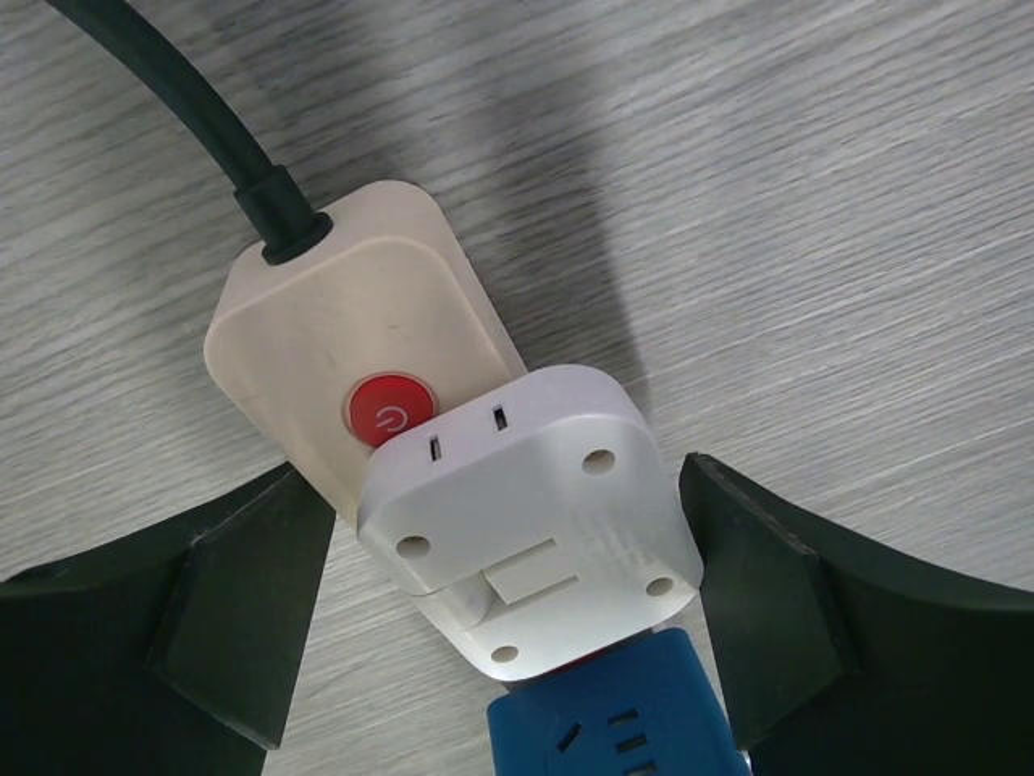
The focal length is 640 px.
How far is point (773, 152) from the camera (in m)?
0.134
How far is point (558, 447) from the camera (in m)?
0.102
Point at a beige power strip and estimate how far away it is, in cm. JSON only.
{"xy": [332, 324], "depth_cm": 10.4}
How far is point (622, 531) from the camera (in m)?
0.115
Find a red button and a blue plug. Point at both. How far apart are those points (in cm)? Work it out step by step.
Red button: at (388, 414), depth ~ 11.4 cm
Blue plug: at (624, 728), depth ~ 15.1 cm
Gap across the image ~ 9.1 cm
Depth gap = 15.1 - 11.4 = 3.7 cm
Distance = sqrt(gap across the image**2 + depth gap**2) = sqrt(9.1**2 + 3.7**2) = 9.8 cm
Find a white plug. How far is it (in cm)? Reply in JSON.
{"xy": [524, 519], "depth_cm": 10.9}
